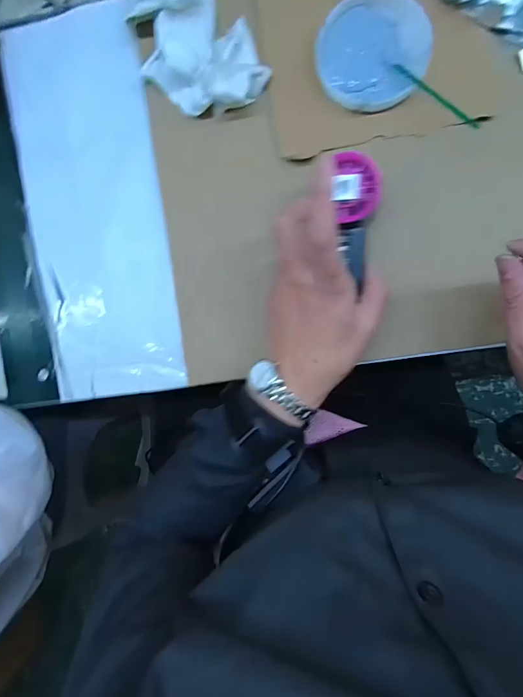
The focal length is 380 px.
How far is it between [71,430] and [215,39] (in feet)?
2.10

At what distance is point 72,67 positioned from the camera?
15.34 inches

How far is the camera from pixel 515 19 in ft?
1.06

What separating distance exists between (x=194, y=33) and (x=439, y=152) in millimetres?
298

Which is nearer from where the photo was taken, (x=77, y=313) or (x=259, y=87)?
(x=259, y=87)

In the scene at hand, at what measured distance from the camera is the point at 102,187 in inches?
15.38

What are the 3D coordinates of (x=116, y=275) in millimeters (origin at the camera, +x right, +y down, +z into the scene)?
(-148, -75, 393)

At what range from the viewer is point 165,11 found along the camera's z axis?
0.34 metres

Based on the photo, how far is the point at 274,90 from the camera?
1.191ft

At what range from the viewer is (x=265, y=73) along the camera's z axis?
35.1cm

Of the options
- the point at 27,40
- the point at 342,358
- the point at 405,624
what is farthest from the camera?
the point at 27,40

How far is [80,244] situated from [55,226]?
0.03 meters

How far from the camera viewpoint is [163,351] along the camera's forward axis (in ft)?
1.30

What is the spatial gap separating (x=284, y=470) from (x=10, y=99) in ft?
1.53

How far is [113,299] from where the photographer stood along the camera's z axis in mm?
398

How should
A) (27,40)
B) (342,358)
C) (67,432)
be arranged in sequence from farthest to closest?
(67,432)
(27,40)
(342,358)

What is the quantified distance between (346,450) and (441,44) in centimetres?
40.3

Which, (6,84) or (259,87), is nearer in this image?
(259,87)

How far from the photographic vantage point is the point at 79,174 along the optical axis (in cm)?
38.9

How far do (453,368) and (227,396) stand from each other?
648 millimetres

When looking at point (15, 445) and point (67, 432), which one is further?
point (67, 432)

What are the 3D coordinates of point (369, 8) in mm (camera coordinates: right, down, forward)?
(99, -310, 334)

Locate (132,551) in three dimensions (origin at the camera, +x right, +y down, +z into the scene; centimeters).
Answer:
(-10.1, 16.0, 30.8)
